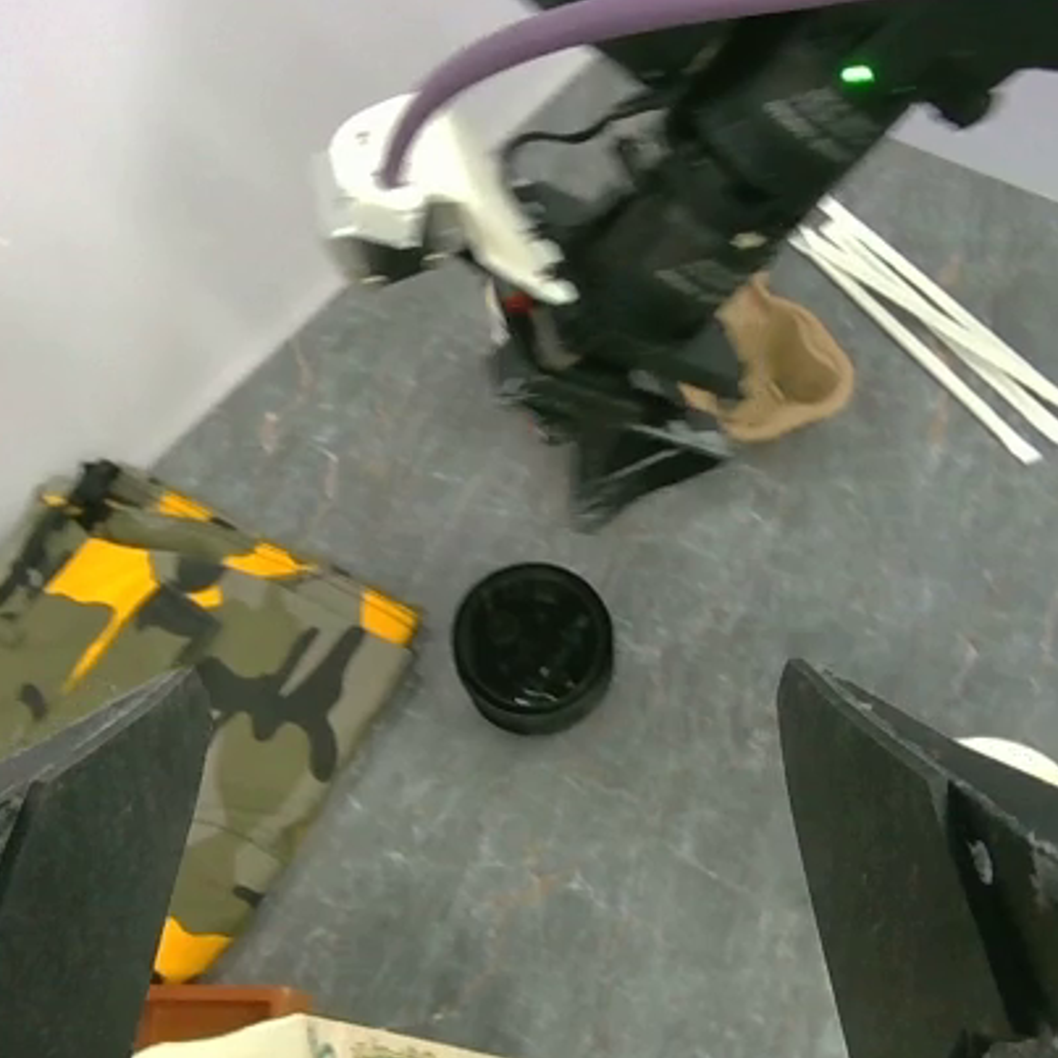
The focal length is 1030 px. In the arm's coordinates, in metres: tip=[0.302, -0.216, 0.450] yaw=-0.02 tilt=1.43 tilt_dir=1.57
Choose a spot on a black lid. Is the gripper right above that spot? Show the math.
Black lid: pixel (534, 631)
Going straight down, the gripper lands at: (627, 1041)
Gap right in the picture: about -0.038 m
Gap up in the picture: about 0.211 m
Picture right, in the arm's axes = (cos(yaw), sin(yaw)) = (cos(-0.02), sin(-0.02)) = (1.000, -0.020)
Picture up, in the arm's axes = (-sin(yaw), cos(yaw)) = (0.020, 1.000)
Move = gap right * picture right + gap up * picture up = -0.038 * (1.000, -0.020) + 0.211 * (0.020, 1.000) = (-0.034, 0.212) m
Target = tip + move = (0.302, -0.216) + (-0.034, 0.212) = (0.268, -0.004) m
Length of the move = sqrt((-0.034)^2 + 0.212^2) = 0.215 m
Lined up (within 0.02 m)? 0.215 >= 0.02, so no
